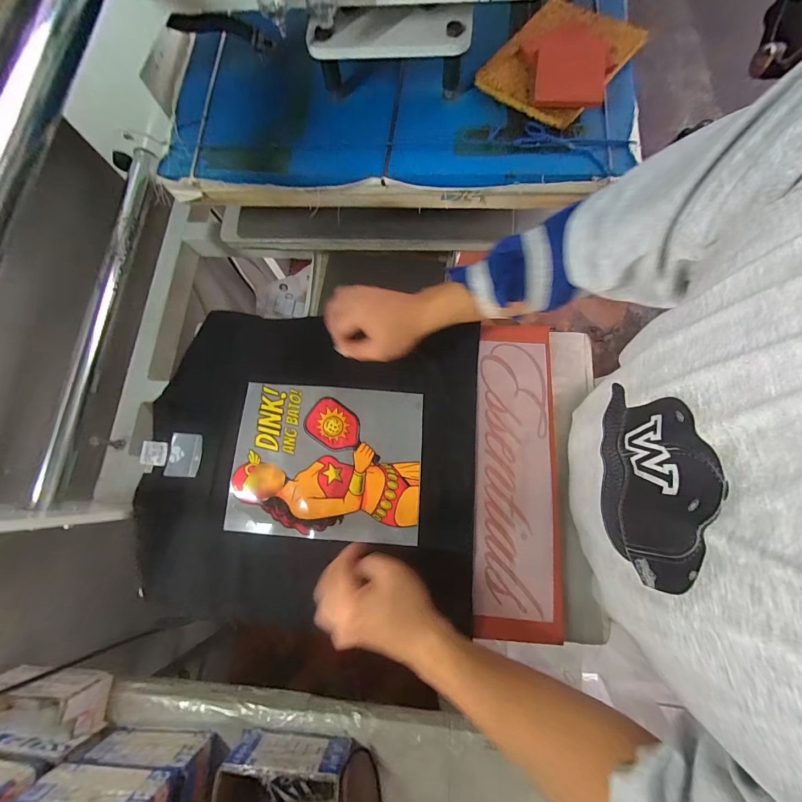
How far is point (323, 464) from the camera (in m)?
0.464
